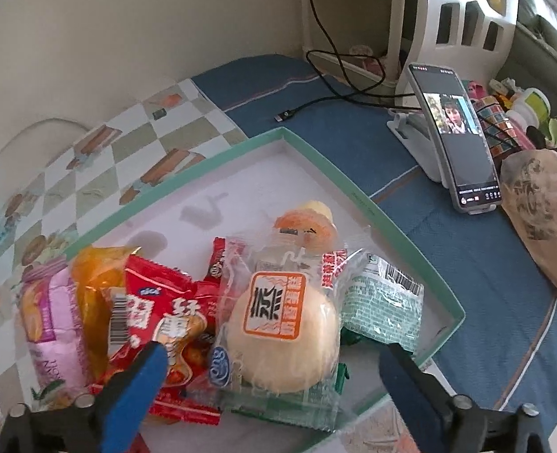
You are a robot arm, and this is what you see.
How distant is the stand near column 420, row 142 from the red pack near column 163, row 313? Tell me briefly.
~308 mm
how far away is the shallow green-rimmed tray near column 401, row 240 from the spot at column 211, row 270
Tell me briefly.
Straight line: 140 mm.
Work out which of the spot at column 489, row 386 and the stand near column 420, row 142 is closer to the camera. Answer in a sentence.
The spot at column 489, row 386 is nearer.
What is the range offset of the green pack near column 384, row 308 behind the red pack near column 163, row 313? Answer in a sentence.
It's 23 mm deeper.
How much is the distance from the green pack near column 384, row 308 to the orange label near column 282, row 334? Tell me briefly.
71 mm or so.
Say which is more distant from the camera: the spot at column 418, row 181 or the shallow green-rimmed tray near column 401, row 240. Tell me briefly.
Farther: the spot at column 418, row 181
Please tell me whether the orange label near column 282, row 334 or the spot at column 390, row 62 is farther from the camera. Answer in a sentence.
The spot at column 390, row 62 is more distant.
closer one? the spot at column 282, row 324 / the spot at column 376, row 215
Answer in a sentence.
The spot at column 282, row 324 is the nearer one.
